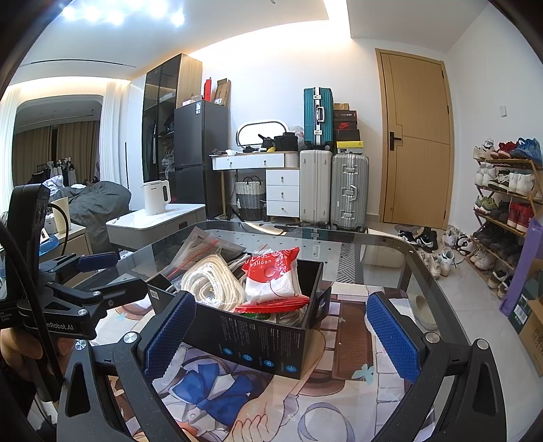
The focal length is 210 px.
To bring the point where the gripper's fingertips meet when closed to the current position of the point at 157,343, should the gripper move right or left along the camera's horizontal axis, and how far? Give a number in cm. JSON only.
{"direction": "left", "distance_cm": 4.6}

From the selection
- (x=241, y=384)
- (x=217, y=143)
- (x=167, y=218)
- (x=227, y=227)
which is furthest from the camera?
(x=217, y=143)

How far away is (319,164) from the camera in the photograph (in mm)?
1803

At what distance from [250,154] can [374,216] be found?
5.053ft

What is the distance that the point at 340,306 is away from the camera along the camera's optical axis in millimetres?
273

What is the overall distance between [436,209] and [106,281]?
2.790m

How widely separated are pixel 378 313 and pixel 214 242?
0.193 m

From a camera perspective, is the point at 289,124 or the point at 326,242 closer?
the point at 326,242

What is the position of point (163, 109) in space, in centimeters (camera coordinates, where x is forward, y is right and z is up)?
(218.4, -165.7, 176.3)

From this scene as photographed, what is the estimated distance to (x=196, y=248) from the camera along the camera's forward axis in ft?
0.743

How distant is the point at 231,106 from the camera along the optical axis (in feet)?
7.515

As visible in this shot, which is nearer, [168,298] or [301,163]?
[168,298]

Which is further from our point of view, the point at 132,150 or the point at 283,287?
the point at 132,150

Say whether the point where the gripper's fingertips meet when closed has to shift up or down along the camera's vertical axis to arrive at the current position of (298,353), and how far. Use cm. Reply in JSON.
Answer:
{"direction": "down", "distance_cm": 5.9}

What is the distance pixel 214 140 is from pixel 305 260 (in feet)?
7.924

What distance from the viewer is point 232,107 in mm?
2288

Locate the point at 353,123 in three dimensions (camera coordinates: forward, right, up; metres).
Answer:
(1.727, 0.698, 1.090)

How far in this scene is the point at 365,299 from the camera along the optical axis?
0.285 meters

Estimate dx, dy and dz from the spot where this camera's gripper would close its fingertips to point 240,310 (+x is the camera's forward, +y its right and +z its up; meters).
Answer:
(0.041, -0.037, -0.028)

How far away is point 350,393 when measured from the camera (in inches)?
5.70

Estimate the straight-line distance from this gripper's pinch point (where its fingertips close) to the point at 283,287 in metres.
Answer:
0.042

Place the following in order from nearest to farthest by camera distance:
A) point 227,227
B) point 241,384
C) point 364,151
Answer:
point 241,384, point 227,227, point 364,151

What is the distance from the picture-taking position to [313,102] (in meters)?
1.651

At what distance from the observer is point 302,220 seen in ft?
6.735

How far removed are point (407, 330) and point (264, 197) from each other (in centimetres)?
219.0

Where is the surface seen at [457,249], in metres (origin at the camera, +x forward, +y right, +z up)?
(1.384, 1.591, -0.122)

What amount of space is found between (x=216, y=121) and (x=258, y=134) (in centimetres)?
55.0
